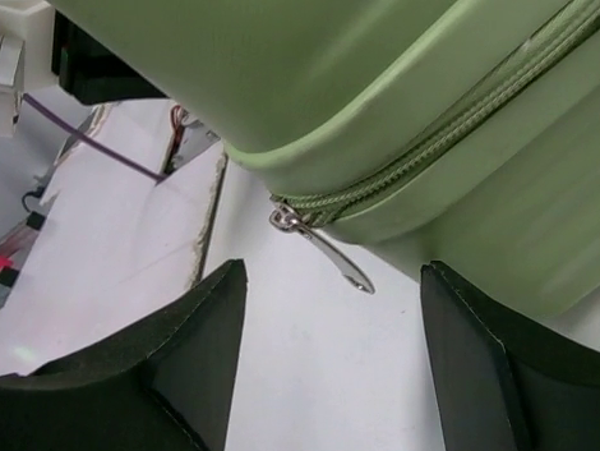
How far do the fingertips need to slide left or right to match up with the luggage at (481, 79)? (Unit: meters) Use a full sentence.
Taken left-right from the claw, the luggage at (481, 79) is located 0.034 m right.
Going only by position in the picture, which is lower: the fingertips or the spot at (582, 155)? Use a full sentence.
In the picture, the fingertips appear lower than the spot at (582, 155).
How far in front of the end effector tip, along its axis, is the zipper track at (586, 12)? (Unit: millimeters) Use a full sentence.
Counting only the direction the gripper points, the zipper track at (586, 12) is ahead of the jaw tips by 18 mm.
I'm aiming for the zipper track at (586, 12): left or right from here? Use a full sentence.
With respect to the fingers, the zipper track at (586, 12) is located on the right.
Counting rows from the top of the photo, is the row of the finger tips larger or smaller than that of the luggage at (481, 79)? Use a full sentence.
The row number is larger for the finger tips.
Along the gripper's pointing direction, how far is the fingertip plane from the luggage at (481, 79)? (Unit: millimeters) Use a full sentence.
The gripper's remaining advance to be level with the luggage at (481, 79) is 11 mm.
